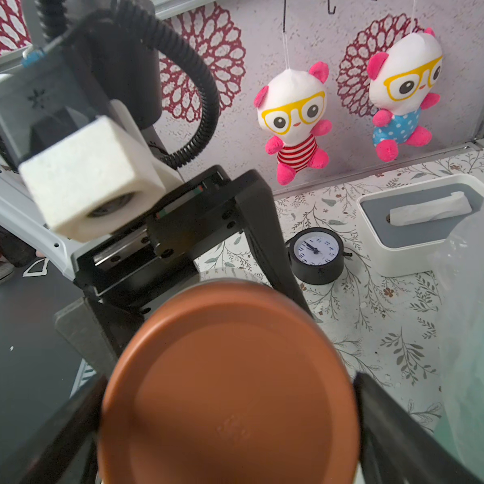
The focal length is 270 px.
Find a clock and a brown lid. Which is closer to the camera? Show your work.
Clock: at (316, 246), depth ~ 45.2 cm
Brown lid: at (230, 400), depth ~ 7.6 cm
Compare the depths: 7.6 < 45.2
Closer: brown lid
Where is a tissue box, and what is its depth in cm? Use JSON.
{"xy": [399, 247], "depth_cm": 38.3}
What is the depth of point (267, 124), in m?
0.50
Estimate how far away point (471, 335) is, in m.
0.12
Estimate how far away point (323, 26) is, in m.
0.49
